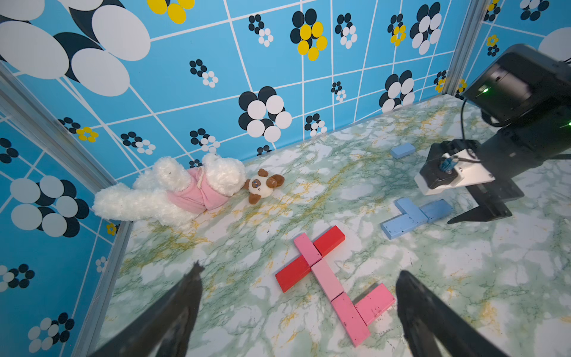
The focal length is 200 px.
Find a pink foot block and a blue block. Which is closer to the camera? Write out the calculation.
Pink foot block: at (377, 301), depth ≈ 31.9 cm
Blue block: at (403, 150), depth ≈ 55.9 cm
Depths: 31.9 < 55.9
Answer: pink foot block
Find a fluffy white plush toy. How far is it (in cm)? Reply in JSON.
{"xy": [173, 194], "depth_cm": 40.6}
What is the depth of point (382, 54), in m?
0.647
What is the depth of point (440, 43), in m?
0.704
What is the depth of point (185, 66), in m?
0.474
